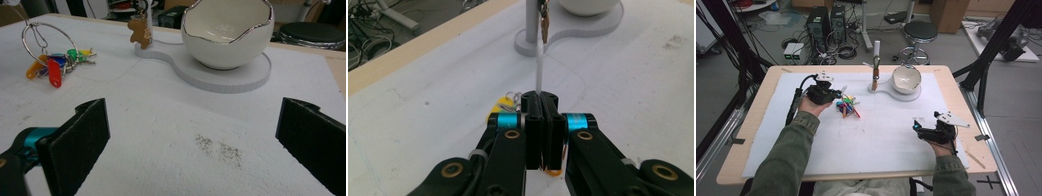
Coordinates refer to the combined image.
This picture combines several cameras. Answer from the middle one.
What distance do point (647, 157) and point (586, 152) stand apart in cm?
19.9

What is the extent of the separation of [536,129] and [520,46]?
231 millimetres

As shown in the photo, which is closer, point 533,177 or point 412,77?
point 533,177

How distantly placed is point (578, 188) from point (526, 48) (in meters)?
0.248

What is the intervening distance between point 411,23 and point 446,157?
4.725 feet

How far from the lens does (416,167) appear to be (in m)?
0.205

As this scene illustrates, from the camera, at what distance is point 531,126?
0.083 meters

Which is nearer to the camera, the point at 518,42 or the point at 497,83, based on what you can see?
the point at 497,83

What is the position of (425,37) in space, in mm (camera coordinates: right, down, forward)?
(-194, -123, 355)

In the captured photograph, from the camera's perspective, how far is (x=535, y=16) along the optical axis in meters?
0.262

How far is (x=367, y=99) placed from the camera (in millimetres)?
257

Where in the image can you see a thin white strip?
[538, 74]

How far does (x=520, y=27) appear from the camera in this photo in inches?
13.26

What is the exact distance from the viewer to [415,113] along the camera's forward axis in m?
0.243

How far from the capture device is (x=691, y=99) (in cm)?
24.9

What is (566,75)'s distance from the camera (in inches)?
10.83

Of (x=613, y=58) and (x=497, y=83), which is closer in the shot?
(x=497, y=83)

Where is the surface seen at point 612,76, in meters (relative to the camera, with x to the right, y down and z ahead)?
(0.142, -0.034, 0.273)
